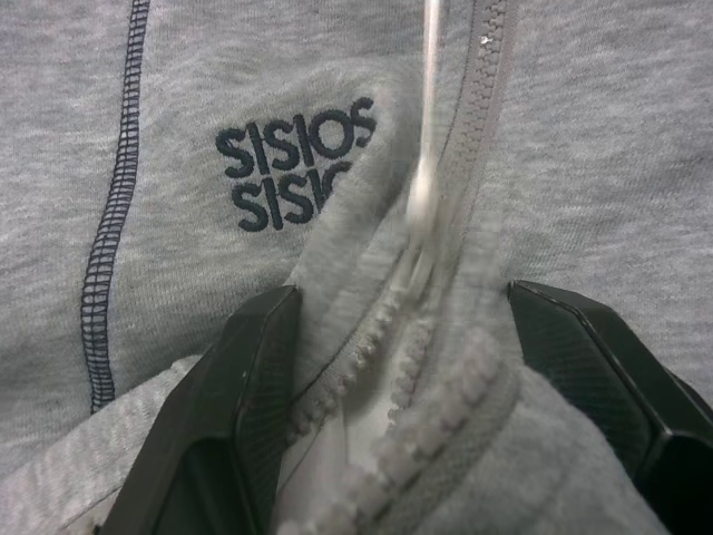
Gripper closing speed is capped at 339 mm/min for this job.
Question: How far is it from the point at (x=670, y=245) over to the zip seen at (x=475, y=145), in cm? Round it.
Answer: roughly 5 centimetres

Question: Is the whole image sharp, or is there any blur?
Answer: Some motion blur near the centre

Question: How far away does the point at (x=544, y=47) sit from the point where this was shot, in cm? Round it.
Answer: roughly 10 centimetres

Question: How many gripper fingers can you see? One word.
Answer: Two

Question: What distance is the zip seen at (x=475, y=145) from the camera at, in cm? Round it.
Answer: roughly 10 centimetres

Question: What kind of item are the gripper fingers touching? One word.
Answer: Clothing

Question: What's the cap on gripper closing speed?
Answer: 339 mm/min

